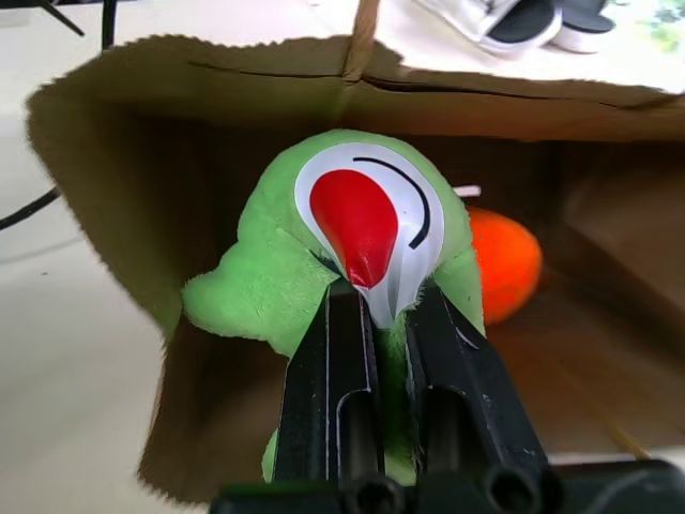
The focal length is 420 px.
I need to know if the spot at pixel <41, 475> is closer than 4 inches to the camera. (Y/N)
N
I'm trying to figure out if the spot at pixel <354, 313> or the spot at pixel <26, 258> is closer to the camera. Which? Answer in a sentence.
In the comparison between the spot at pixel <354, 313> and the spot at pixel <26, 258>, the closer to the camera is the spot at pixel <354, 313>.
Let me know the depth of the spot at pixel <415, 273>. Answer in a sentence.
The picture puts the spot at pixel <415, 273> at a depth of 3.1 inches.
